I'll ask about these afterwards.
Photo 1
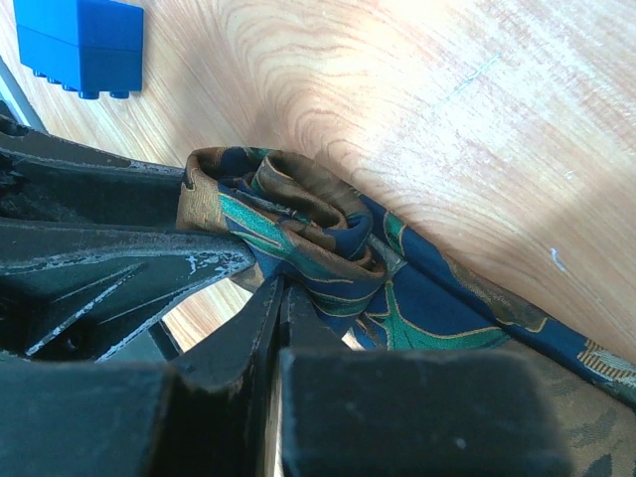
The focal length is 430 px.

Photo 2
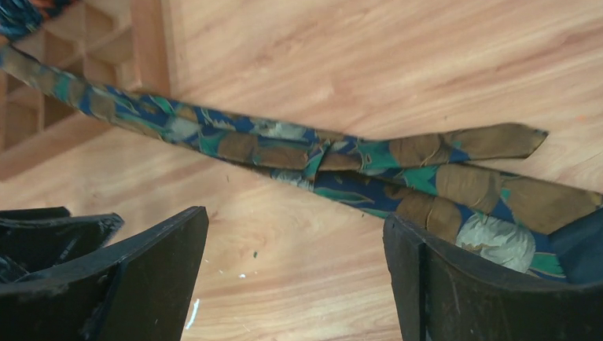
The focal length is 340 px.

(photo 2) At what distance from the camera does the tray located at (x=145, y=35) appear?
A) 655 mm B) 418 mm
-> B) 418 mm
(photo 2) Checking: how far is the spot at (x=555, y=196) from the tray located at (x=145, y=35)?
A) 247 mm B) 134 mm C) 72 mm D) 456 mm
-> D) 456 mm
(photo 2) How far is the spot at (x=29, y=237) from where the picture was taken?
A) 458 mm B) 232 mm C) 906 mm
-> B) 232 mm
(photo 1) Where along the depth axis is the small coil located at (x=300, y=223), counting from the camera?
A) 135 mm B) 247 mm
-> A) 135 mm
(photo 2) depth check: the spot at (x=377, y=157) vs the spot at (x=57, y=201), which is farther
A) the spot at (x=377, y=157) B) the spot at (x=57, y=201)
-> B) the spot at (x=57, y=201)
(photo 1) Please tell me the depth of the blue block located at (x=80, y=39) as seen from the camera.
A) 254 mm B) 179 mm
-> B) 179 mm
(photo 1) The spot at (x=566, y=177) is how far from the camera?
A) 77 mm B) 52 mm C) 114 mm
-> C) 114 mm
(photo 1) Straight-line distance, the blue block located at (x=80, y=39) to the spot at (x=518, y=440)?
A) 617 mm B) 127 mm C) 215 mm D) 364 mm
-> C) 215 mm
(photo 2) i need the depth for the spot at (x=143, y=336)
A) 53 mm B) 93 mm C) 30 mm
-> B) 93 mm
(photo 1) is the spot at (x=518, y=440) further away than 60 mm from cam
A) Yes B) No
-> B) No
